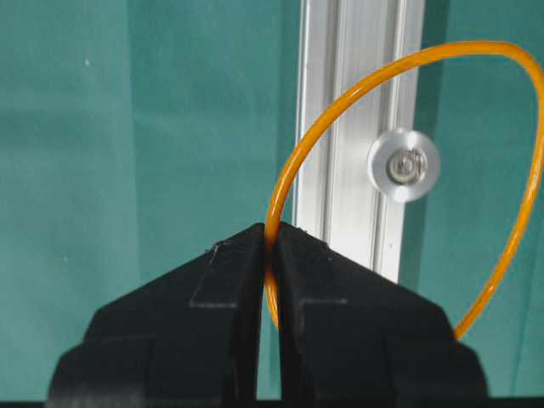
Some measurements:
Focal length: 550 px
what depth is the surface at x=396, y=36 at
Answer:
28.4 cm
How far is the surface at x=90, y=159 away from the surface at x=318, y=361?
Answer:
27.4 cm
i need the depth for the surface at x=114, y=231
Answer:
33.4 cm
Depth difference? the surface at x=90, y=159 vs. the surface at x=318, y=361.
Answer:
24.6 cm
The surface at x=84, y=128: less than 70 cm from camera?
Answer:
Yep
